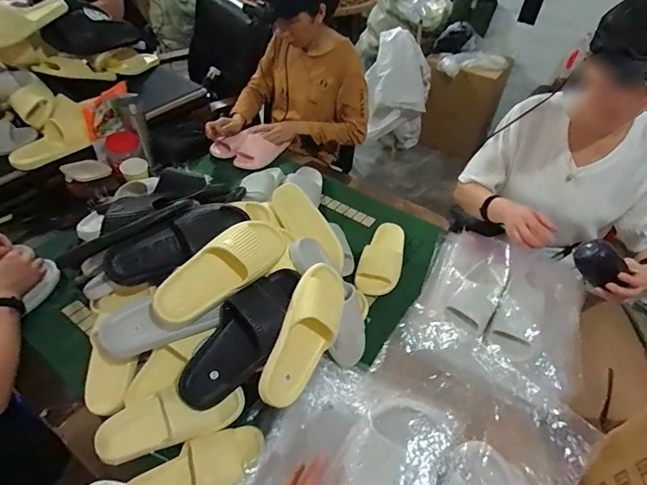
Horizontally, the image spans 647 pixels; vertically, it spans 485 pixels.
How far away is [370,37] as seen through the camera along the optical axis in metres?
2.234

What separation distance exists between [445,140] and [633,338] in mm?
1526

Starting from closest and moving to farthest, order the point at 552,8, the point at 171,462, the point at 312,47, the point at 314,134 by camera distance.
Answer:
the point at 171,462 → the point at 312,47 → the point at 314,134 → the point at 552,8

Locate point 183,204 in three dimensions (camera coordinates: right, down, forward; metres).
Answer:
(-0.258, -0.070, 0.762)

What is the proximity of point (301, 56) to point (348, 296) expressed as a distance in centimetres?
82.3

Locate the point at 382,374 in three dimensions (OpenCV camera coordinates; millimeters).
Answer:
(122, 270, 824)

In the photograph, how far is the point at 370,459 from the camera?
1.589 feet

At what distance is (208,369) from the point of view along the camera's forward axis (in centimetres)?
67.8

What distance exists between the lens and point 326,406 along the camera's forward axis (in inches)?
28.92

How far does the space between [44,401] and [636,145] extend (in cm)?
128.6

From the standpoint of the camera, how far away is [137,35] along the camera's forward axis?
1293 mm

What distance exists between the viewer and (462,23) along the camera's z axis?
2065 millimetres

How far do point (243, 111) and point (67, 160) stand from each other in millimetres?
564

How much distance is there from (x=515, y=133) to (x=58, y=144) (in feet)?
3.840

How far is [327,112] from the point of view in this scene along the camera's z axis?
1378 millimetres

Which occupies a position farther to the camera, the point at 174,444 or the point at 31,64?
the point at 31,64

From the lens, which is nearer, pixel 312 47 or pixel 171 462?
pixel 171 462

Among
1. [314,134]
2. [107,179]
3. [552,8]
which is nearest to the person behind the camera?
[107,179]

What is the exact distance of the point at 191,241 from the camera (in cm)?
73.5

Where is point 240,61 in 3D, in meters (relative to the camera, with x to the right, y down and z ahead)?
(-0.336, -0.737, 1.674)

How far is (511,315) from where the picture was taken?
2.745 ft

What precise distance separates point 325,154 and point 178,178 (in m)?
0.716

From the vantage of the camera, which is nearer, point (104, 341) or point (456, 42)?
point (104, 341)
